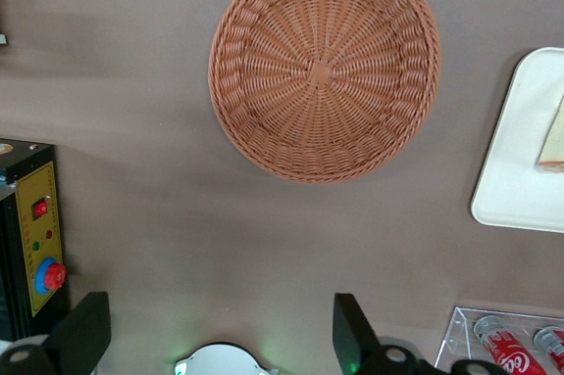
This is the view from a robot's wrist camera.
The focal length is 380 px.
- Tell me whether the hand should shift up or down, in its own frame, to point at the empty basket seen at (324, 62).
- up
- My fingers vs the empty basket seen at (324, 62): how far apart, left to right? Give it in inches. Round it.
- right 4 inches
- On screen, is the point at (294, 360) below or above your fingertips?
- below
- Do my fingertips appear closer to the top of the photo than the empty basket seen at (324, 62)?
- no
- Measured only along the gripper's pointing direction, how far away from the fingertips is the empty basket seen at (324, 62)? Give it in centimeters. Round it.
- 39 centimeters
